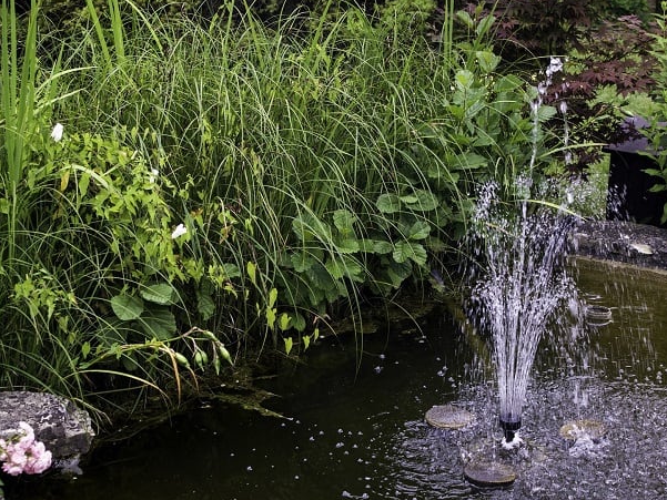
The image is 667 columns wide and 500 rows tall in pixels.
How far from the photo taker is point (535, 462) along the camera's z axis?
3.41 metres

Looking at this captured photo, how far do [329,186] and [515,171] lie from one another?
1.26 metres

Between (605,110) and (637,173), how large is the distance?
0.50 m

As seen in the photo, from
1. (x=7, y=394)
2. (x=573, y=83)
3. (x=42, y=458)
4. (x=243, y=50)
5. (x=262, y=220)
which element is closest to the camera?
(x=42, y=458)

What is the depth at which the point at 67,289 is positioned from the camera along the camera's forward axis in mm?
3706

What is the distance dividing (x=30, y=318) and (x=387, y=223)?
1927 millimetres

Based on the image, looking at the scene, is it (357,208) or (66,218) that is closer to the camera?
(66,218)

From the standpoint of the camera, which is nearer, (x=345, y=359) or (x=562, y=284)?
(x=345, y=359)

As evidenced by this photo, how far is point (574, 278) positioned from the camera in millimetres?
5543

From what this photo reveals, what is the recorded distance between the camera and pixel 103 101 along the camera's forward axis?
4.27 meters

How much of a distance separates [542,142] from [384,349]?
5.87ft

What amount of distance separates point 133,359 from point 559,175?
3789 mm

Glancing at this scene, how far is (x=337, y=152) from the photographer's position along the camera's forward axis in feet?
14.8

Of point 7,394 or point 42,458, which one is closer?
point 42,458

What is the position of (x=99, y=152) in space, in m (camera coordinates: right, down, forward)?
(-0.97, -0.40, 3.71)

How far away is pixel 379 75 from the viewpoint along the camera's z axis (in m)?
5.12

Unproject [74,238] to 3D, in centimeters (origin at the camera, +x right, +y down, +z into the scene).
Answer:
(-110, -5, 379)

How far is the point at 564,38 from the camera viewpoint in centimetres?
632

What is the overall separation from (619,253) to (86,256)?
11.8ft

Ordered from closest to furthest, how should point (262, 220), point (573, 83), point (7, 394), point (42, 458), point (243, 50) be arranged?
1. point (42, 458)
2. point (7, 394)
3. point (262, 220)
4. point (243, 50)
5. point (573, 83)

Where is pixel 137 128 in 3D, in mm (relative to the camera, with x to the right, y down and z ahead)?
(-837, -520, 3818)

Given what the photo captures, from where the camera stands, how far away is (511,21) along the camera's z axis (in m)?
6.10

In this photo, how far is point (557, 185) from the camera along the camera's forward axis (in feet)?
19.8
